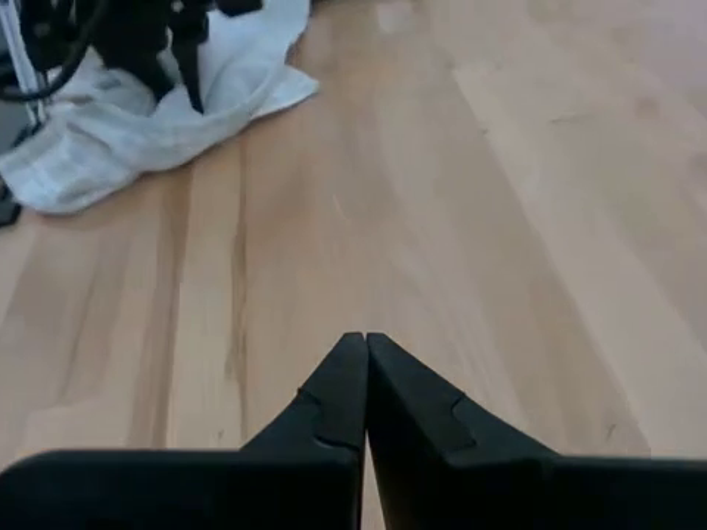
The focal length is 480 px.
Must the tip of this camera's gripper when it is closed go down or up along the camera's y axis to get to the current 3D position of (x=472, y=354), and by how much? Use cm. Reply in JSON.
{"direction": "down", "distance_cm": 2.8}

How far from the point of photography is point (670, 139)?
0.328 meters

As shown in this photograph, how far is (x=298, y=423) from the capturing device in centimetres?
6.3

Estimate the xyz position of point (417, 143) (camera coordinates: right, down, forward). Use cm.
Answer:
(4.9, -9.3, 37.1)

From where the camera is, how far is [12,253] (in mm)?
376

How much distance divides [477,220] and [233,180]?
196 mm

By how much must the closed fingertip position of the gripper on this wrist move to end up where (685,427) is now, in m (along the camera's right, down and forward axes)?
(0.145, 0.053, 0.111)

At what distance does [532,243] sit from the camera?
294 millimetres

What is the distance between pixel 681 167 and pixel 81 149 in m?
0.447

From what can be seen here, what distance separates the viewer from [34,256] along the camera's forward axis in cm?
37.0

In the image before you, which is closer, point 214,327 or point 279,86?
point 214,327

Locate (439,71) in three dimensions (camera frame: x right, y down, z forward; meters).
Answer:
(0.075, -0.171, 0.426)

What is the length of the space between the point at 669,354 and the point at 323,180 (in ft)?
0.793

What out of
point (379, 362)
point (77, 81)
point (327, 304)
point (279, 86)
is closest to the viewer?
point (379, 362)

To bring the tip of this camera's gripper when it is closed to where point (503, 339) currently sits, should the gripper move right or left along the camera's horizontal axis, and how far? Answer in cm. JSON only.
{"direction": "right", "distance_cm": 7.6}

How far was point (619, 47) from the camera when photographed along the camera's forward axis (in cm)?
39.9

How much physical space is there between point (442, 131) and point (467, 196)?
0.075 m

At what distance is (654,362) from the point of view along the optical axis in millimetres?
239

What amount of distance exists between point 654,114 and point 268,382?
321 millimetres

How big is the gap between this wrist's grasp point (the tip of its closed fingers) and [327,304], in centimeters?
18.5

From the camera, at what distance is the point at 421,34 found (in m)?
0.471

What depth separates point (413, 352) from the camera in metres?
0.263

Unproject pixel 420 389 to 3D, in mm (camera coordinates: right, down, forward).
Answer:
(11, 20, 77)

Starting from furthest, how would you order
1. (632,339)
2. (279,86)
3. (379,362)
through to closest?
(279,86), (632,339), (379,362)

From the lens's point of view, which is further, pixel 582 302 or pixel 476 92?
pixel 476 92

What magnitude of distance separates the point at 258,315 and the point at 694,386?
0.230 m

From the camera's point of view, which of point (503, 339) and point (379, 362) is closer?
point (379, 362)
